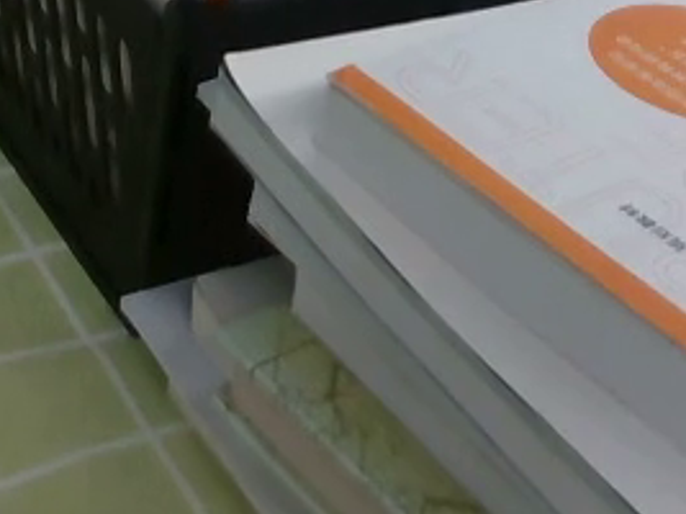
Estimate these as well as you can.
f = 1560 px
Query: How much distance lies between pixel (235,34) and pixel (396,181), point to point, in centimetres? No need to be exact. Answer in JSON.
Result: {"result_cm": 7}
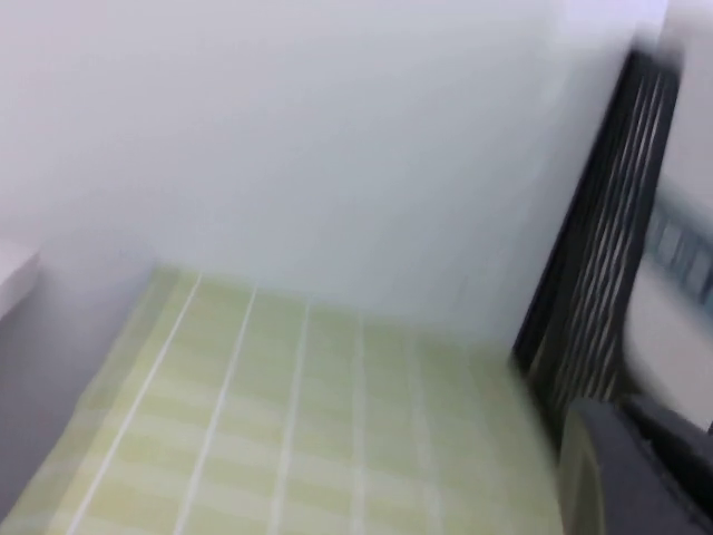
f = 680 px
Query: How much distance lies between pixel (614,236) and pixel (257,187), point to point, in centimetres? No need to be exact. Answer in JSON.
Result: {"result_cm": 29}
